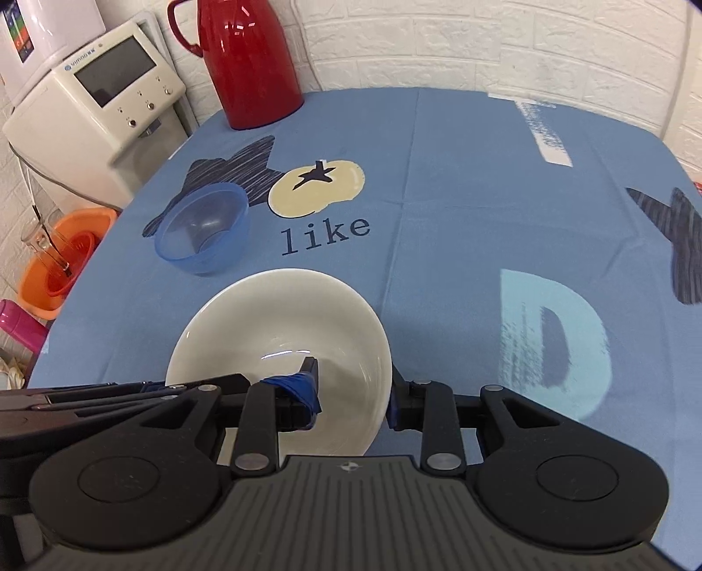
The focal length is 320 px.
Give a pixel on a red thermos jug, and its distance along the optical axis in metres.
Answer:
[249, 61], 0.389 metres

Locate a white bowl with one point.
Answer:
(281,325)

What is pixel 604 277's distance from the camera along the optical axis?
0.224 m

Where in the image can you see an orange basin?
[35,287]

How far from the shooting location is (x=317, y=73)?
49.0 centimetres

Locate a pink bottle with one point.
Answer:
(19, 325)

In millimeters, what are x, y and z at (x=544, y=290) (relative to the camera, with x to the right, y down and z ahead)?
(155, 3, 229)

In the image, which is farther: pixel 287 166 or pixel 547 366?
pixel 287 166

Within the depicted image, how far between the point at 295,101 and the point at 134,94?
0.308m

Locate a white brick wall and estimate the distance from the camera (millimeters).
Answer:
(482, 44), 375 millimeters

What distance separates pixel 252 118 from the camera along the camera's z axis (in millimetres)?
457

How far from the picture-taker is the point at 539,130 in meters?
0.359

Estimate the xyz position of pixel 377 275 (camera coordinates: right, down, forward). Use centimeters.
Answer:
(2.2, -1.0, 26.4)

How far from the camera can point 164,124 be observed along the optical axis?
21.85 inches

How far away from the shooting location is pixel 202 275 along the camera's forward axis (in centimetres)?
29.8

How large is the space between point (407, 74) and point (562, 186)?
0.326 meters

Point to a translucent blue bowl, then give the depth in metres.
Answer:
[203, 229], 0.319 metres

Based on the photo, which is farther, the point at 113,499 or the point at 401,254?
the point at 401,254

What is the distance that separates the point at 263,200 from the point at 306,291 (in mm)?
237

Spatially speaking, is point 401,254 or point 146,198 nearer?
point 401,254

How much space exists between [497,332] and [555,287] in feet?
0.225

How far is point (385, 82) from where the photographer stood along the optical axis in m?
0.482

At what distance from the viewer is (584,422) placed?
167 mm
